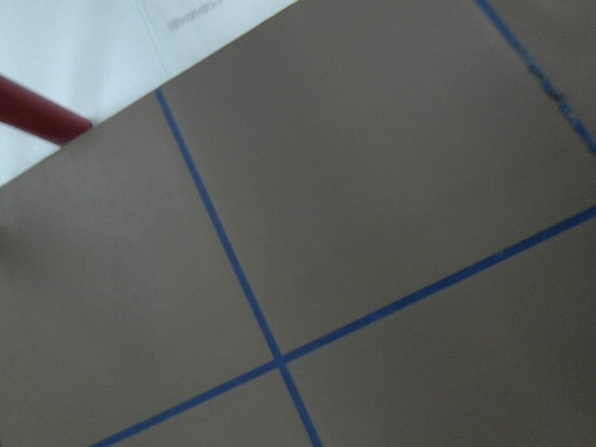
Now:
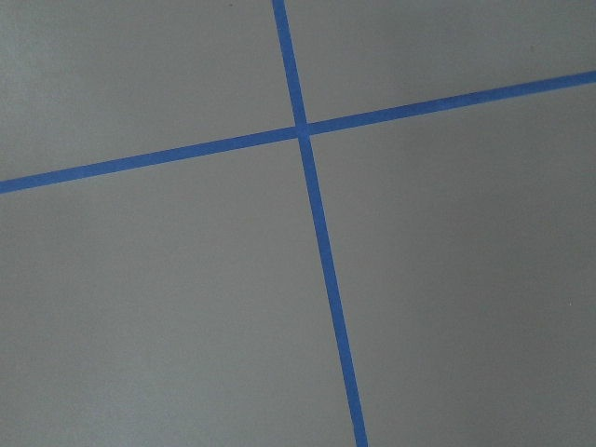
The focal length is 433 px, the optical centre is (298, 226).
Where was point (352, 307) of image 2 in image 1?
out of view
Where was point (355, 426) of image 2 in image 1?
out of view
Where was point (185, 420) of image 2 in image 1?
out of view
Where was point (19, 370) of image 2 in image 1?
out of view
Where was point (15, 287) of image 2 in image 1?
out of view
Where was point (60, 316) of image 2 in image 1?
out of view
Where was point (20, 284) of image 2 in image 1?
out of view
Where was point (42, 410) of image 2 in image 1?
out of view
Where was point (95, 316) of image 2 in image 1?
out of view
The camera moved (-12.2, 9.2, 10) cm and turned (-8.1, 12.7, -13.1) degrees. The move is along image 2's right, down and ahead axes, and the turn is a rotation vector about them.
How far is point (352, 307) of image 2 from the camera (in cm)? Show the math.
Same point in image 1: out of view, so can't triangulate
Estimated depth ~ 36.8 cm
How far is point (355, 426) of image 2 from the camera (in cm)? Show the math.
Same point in image 1: out of view, so can't triangulate
Estimated depth ~ 37.2 cm
